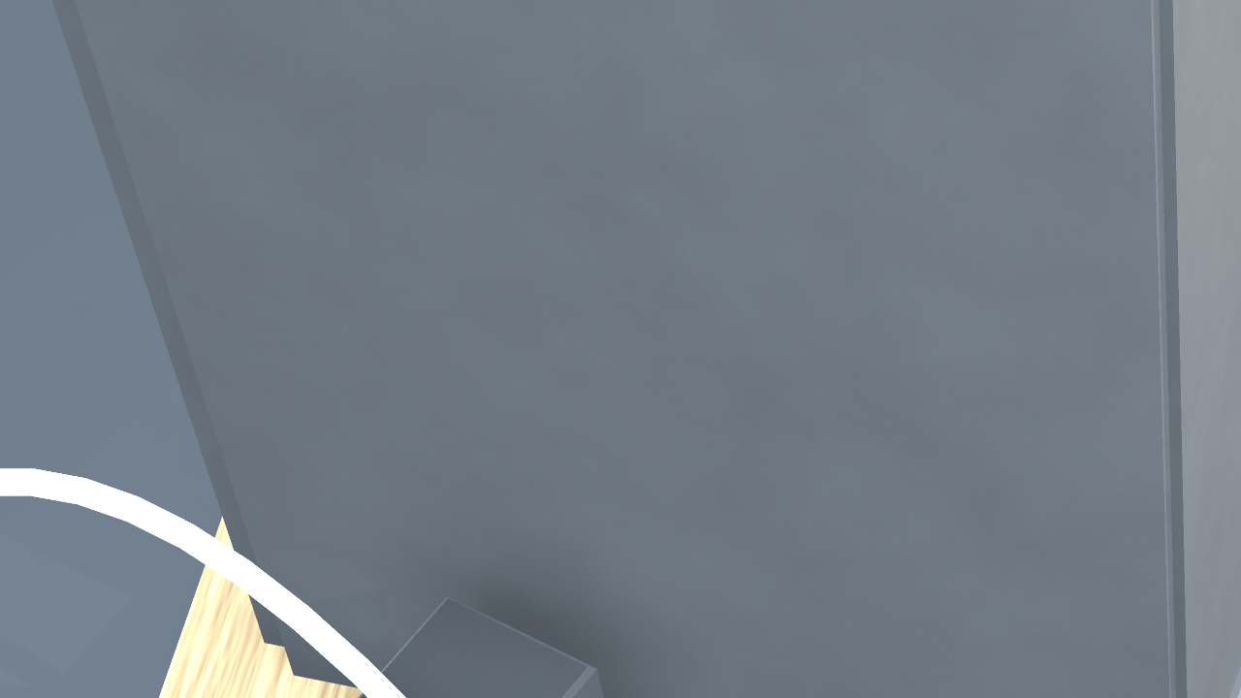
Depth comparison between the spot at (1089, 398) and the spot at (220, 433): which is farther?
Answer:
The spot at (220, 433)
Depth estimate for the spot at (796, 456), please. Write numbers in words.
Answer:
One hundred three centimetres
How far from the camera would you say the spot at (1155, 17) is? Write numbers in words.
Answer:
Eighty-six centimetres
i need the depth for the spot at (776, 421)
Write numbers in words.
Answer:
One hundred two centimetres
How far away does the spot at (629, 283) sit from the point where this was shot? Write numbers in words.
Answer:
One hundred centimetres
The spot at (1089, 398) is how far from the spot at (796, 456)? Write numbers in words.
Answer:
Ten centimetres
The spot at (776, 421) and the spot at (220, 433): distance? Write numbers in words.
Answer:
Twenty centimetres
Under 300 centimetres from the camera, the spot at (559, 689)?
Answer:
Yes
